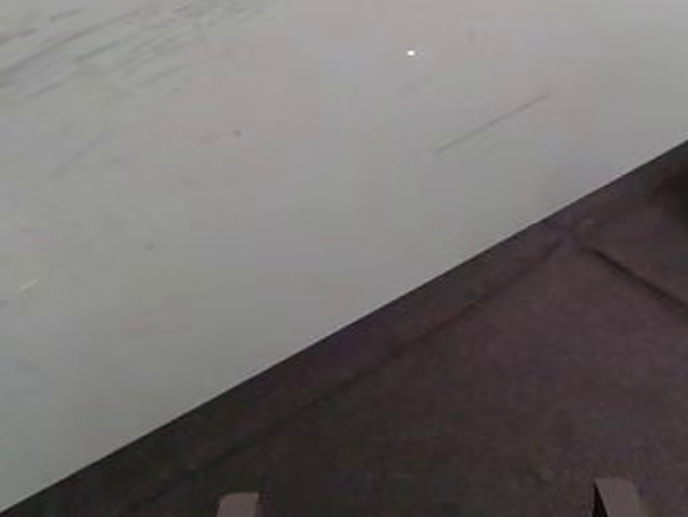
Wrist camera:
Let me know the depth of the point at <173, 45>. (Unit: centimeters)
63.0
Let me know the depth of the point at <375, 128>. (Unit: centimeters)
69.4
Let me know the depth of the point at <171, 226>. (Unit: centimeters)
68.4
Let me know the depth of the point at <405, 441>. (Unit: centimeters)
35.6
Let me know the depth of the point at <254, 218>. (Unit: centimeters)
69.9
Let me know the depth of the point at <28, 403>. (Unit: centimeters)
71.2
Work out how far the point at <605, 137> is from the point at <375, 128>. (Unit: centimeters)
22.2
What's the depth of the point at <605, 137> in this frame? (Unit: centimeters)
75.3
